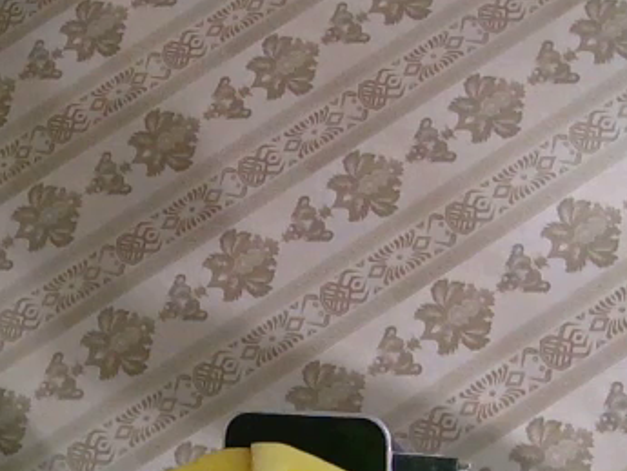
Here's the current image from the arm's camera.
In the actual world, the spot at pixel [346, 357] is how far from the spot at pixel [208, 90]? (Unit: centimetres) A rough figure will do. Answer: 28 cm.
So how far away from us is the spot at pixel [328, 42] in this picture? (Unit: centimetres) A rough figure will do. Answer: 68 cm.
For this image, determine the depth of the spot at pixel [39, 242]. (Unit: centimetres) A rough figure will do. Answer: 65 cm.
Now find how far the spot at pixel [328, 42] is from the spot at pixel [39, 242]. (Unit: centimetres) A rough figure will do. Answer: 34 cm.
